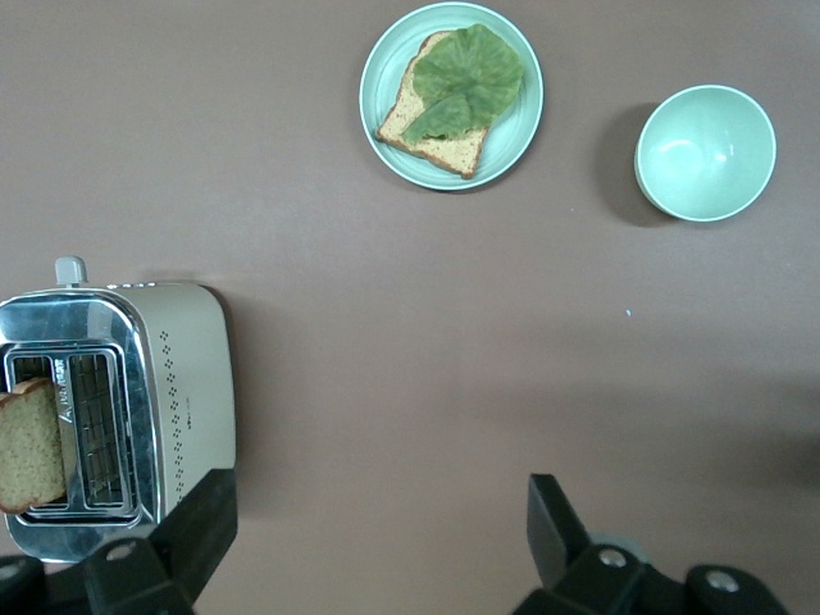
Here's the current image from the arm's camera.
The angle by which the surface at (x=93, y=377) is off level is 29 degrees.
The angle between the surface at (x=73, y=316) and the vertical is 88 degrees.
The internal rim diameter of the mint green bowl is 4.9 in.
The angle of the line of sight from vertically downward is 6 degrees.
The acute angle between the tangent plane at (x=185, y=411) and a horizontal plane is 89 degrees.
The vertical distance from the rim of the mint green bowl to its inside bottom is 1.5 in.
